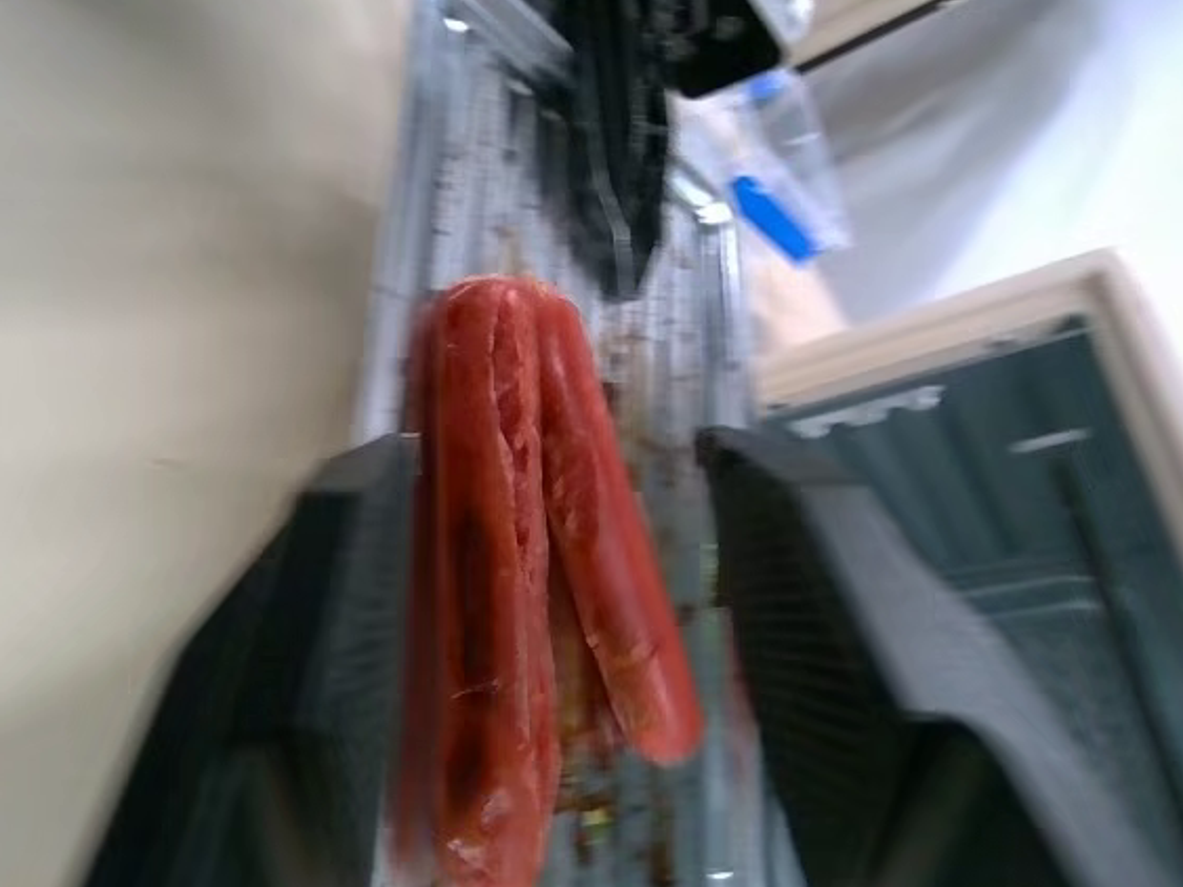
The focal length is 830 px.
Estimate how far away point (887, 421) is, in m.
0.333
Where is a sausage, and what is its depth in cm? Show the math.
Pixel: (599, 532)
Opposite edges: (540, 345), (671, 762)
Size in pixels = √((671 - 540)² + (762 - 345)²) = 437 px
Physical size ≈ 6.8 cm
Depth = focal length · physical size / size in pixels = 830 · 6.8 / 437 = 12.9 cm
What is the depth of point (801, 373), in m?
0.329
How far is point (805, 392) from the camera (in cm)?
32.8
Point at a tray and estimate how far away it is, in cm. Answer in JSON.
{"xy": [482, 164], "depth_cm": 16.6}
